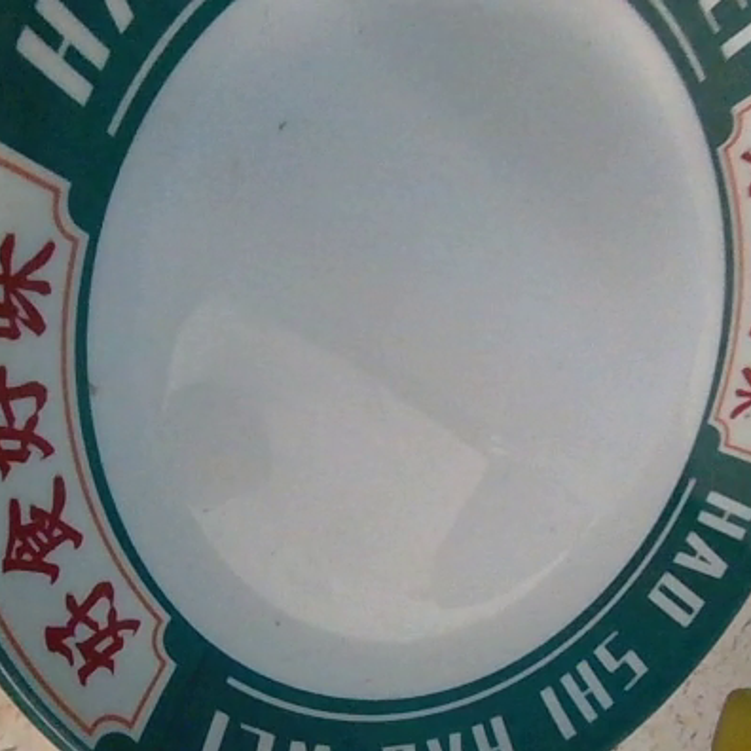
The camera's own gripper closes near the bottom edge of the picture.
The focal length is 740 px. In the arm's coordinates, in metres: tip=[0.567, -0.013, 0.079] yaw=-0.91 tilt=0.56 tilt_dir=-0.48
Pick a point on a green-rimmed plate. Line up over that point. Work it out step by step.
Green-rimmed plate: pixel (363, 359)
Where the gripper would land: (213, 588)
Error right in the picture ≈ 0.031 m
Error up in the picture ≈ 0.039 m
Picture right, in the arm's axes = (cos(yaw), sin(yaw)) = (cos(-0.91), sin(-0.91)) = (0.614, -0.790)
Picture up, in the arm's axes = (-sin(yaw), cos(yaw)) = (0.790, 0.614)
Move = error right × picture right + error up × picture up = 0.031 × (0.614, -0.790) + 0.039 × (0.790, 0.614) = (0.050, -0.001) m
Goal = tip + move = (0.567, -0.013) + (0.050, -0.001) = (0.617, -0.014) m
Distance to move = √(0.050² + (-0.001)²) = 0.050 m
Lined up already (within 0.02 m)? 0.050 ≥ 0.02, so no
